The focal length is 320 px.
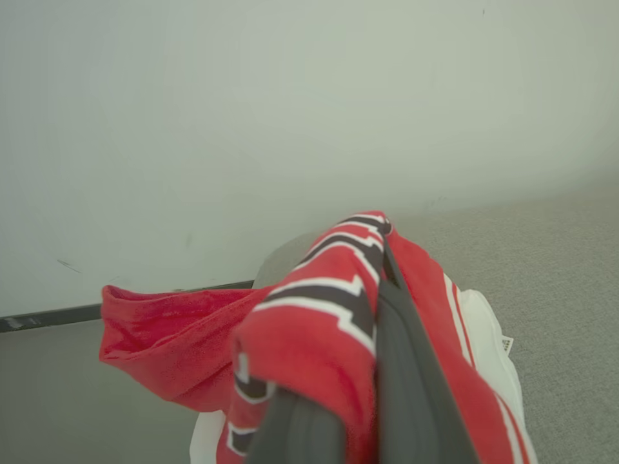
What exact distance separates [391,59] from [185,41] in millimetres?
330

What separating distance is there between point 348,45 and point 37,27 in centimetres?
46.9

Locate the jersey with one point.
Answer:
(313, 322)

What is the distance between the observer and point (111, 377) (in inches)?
27.83

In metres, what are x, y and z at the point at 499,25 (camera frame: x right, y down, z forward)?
(0.318, -0.349, 0.518)

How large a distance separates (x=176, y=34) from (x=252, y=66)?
11.8 centimetres

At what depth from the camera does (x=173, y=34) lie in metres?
0.530

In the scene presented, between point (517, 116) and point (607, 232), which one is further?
point (517, 116)

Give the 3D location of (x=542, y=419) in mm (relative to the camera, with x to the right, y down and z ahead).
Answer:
(174, 140, 206)

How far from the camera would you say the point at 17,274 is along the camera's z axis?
0.756 metres

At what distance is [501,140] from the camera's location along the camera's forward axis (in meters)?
0.630

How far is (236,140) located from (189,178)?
124mm

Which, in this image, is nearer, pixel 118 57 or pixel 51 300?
pixel 118 57

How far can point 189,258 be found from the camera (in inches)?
30.04

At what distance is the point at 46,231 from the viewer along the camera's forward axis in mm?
703

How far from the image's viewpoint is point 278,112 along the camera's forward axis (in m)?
0.596

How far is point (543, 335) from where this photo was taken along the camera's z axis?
0.263 meters

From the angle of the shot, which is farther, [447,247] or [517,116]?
[517,116]
